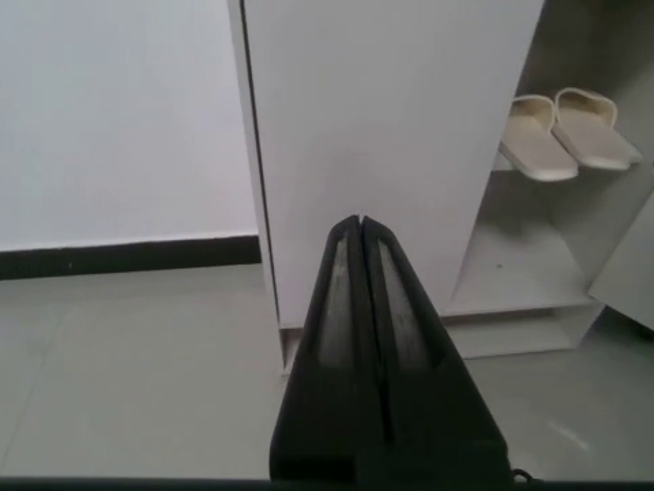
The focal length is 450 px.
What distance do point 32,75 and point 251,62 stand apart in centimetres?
38.9

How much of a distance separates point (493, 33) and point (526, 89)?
33.8cm

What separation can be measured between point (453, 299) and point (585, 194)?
0.231m

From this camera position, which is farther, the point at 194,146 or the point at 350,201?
the point at 194,146

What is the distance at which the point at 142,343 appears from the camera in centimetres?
67.7

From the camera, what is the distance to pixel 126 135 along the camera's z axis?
0.607m

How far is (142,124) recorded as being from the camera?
59.9cm

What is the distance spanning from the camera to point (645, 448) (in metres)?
0.598

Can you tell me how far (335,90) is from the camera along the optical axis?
1.148 feet

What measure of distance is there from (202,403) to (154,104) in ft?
1.350

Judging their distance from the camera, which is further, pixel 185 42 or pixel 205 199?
pixel 205 199

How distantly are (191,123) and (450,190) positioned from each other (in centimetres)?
36.8

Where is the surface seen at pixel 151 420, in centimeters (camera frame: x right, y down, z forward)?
(-24.1, 24.0, 60.3)

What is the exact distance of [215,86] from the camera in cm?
57.6

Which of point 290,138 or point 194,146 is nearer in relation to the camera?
point 290,138

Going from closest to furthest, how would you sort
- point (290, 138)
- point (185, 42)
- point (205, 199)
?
point (290, 138) → point (185, 42) → point (205, 199)

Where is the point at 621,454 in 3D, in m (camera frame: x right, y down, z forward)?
(0.396, 0.281, 0.591)

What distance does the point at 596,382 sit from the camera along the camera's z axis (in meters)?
0.658

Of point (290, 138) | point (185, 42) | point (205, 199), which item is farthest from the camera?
point (205, 199)

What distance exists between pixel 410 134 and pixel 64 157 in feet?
1.637

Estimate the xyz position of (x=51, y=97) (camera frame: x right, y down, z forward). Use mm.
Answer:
(-354, -190, 566)

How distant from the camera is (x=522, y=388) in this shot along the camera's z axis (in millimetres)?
647

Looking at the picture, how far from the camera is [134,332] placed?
68.6 cm
